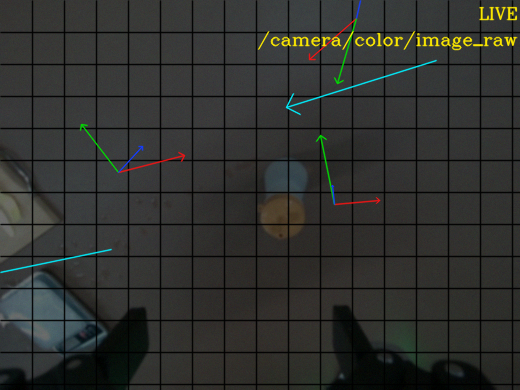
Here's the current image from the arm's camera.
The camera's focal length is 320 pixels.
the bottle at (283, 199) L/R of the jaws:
right
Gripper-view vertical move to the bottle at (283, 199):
up
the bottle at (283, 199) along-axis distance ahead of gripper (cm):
21.3
